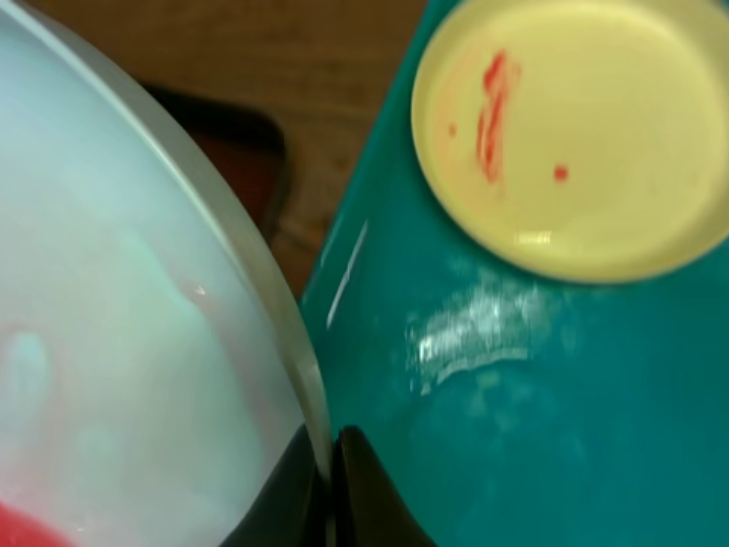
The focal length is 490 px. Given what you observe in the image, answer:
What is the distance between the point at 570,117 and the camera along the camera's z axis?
0.942 ft

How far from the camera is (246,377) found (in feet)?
0.338

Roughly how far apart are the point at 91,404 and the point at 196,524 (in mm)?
40

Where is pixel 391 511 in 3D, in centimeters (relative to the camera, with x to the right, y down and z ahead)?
(0.3, 3.0, 6.2)

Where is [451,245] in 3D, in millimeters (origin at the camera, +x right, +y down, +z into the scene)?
(49, -16, 282)

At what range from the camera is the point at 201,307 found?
0.101 m

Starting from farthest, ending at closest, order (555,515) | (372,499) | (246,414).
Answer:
1. (555,515)
2. (246,414)
3. (372,499)

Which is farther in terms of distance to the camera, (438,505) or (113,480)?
(438,505)

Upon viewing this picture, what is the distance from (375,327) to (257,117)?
0.149m

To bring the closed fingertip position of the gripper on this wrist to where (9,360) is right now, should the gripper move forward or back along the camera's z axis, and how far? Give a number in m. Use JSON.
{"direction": "forward", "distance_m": 0.028}

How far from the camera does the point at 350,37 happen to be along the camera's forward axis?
1.016ft

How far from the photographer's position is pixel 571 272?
0.266 meters

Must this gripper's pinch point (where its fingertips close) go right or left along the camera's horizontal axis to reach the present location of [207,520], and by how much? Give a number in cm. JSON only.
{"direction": "left", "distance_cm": 3.1}

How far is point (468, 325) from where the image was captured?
10.78 inches

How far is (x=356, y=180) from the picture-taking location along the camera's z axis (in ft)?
0.932

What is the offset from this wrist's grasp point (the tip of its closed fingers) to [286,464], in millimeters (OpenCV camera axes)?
(-5, -6, -20)

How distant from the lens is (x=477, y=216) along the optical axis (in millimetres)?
277

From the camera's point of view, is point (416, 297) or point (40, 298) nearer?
point (40, 298)

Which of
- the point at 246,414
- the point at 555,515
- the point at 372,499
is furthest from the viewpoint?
the point at 555,515

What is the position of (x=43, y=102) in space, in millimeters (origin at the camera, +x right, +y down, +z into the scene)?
(-66, -35, 96)

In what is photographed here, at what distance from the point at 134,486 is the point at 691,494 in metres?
0.263

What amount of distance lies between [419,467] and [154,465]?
0.174 metres

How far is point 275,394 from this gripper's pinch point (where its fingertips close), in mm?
16

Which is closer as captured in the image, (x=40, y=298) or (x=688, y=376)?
(x=40, y=298)

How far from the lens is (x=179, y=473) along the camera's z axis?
4.62 inches
